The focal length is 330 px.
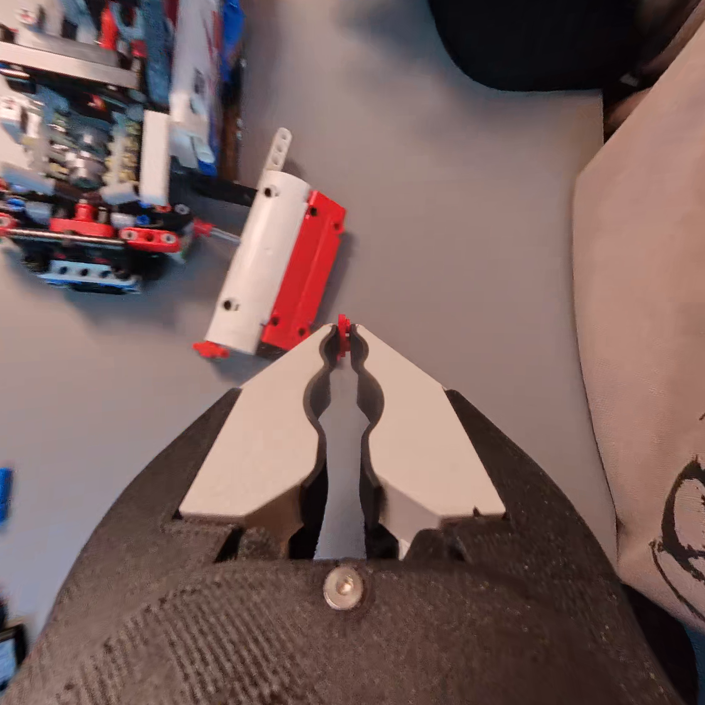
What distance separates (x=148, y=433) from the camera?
163mm

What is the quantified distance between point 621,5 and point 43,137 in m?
0.418

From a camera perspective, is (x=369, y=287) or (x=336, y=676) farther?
(x=369, y=287)

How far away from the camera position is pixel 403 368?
0.105 m

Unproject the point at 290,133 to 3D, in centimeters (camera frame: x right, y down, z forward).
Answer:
(-3.9, -13.6, 21.1)

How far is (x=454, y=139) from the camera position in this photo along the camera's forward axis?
0.798ft

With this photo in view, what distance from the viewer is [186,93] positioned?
0.484ft

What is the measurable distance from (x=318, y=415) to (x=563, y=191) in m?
0.272

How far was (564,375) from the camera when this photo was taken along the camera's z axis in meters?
0.235

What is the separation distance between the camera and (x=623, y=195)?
22.2 cm

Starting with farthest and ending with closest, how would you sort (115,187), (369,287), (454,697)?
1. (369,287)
2. (115,187)
3. (454,697)

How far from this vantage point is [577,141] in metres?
0.274

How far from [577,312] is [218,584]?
0.267 m

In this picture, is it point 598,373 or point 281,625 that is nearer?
point 281,625

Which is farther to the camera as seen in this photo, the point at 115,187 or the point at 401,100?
the point at 401,100

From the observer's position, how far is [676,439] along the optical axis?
0.608 ft

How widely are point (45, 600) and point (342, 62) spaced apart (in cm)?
34.0

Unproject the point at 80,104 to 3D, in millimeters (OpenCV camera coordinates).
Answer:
(-123, -111, 151)

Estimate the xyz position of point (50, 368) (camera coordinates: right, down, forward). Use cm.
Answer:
(-14.5, 0.8, 15.7)

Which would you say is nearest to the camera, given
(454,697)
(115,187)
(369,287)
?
(454,697)

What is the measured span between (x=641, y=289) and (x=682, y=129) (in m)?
0.093

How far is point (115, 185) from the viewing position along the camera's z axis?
0.145m

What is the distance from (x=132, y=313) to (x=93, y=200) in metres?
0.052
